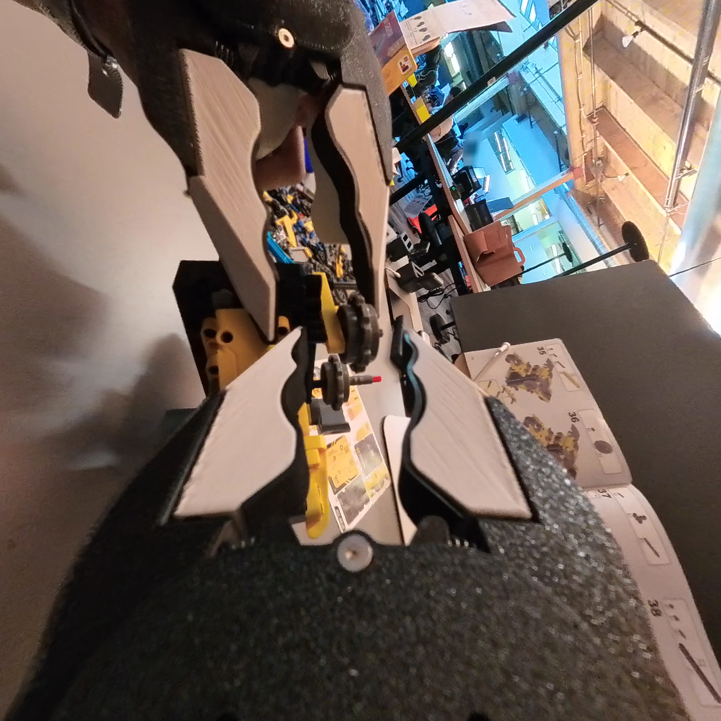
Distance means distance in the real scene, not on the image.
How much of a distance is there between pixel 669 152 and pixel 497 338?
626.0cm

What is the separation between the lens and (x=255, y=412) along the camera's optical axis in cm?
8.6

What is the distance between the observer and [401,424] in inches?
19.63

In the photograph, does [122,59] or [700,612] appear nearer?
[122,59]

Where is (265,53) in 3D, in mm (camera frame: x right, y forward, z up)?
(-37, 119, 121)

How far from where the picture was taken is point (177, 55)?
101 millimetres

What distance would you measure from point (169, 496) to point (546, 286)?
20.64 inches

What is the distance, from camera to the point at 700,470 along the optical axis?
0.305 meters

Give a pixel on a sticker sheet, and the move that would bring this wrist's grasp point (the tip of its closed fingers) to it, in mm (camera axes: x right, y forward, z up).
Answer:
[359, 468], offset (-2, 225, -149)

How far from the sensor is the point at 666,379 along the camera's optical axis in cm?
35.1

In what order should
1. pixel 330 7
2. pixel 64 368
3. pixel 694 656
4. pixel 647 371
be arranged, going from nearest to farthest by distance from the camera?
1. pixel 330 7
2. pixel 64 368
3. pixel 694 656
4. pixel 647 371

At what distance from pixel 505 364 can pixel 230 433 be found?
40.0cm

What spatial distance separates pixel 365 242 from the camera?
144 millimetres

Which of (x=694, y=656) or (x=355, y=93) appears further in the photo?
(x=694, y=656)

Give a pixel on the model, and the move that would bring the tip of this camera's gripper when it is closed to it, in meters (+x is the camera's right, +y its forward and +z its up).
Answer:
[226, 339], offset (-0.060, -0.016, -0.005)

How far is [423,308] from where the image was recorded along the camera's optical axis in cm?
343.7

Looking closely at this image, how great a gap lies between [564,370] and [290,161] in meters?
0.387

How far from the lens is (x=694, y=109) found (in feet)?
10.409

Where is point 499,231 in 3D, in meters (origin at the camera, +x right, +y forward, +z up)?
(0.962, 2.092, 0.889)
